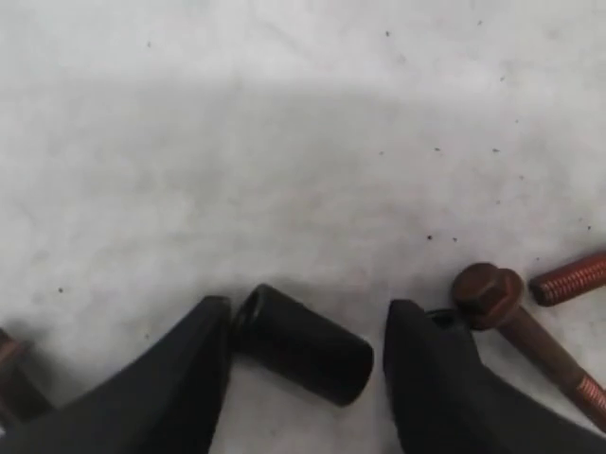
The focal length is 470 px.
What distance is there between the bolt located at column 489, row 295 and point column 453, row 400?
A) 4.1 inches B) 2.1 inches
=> B)
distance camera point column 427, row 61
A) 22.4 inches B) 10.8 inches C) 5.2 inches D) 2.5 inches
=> C)
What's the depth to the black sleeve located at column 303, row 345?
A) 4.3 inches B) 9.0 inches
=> A)
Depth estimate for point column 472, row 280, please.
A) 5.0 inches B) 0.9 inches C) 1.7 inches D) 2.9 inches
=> A)
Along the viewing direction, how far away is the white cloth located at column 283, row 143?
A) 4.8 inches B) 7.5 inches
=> A)
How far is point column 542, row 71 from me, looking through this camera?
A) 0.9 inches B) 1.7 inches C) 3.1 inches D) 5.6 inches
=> D)
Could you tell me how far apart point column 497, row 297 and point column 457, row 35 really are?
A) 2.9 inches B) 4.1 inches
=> A)
